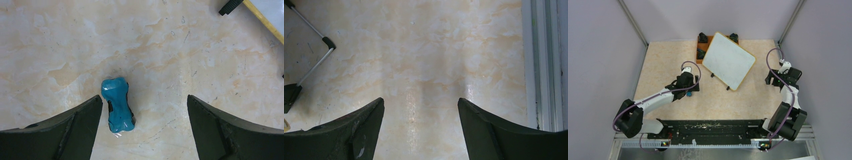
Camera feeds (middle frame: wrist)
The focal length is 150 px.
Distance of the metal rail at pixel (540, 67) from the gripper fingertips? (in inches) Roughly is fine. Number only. 8
